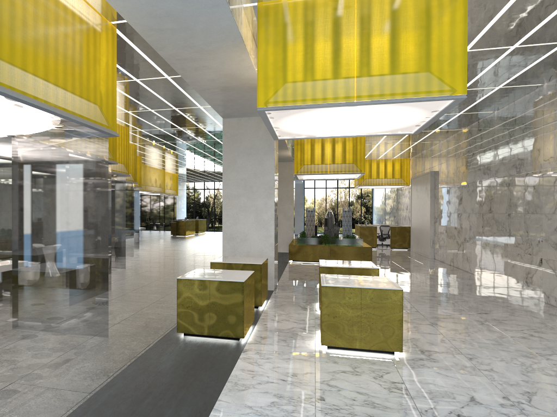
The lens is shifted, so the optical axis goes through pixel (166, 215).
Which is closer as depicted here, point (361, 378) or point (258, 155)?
point (361, 378)

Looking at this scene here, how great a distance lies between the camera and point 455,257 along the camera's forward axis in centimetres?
2051

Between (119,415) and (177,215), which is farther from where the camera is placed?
(177,215)

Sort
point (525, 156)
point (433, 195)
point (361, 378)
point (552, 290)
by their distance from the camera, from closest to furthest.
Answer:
point (361, 378), point (552, 290), point (525, 156), point (433, 195)

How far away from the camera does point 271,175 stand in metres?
14.2

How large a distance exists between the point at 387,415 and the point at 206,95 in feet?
27.5

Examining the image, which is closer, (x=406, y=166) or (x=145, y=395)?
(x=145, y=395)

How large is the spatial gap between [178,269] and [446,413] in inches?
555

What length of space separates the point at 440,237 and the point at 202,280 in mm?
19171

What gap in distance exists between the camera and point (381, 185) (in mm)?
30408

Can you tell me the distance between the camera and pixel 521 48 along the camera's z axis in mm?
9770

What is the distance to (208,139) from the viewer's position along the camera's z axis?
22.4 metres

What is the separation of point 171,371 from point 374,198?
46744mm

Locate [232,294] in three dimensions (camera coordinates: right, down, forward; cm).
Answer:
(123, 146, 855)

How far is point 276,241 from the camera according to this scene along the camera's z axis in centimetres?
1502

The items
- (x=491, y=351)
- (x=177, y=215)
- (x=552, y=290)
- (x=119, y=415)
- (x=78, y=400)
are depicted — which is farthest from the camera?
(x=177, y=215)

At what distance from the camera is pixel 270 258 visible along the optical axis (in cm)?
1427

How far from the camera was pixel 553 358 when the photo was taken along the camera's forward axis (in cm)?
772

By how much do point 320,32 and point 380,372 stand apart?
5.40m

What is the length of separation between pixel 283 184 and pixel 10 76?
77.0ft

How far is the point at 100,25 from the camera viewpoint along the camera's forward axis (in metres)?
8.21

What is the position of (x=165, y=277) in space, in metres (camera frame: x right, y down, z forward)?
(-0.01, 2.26, 16.99)

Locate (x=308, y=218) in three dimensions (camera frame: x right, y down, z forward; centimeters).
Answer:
(739, 15, 2398)
